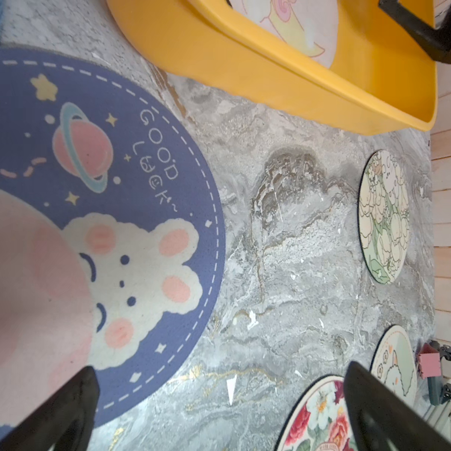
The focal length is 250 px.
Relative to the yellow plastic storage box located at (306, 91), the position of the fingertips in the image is lower.
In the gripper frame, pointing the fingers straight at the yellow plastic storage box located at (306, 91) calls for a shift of 2in to the right and 4in up.
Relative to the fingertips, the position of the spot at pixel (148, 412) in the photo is lower.
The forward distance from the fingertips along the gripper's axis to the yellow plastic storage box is 5in.
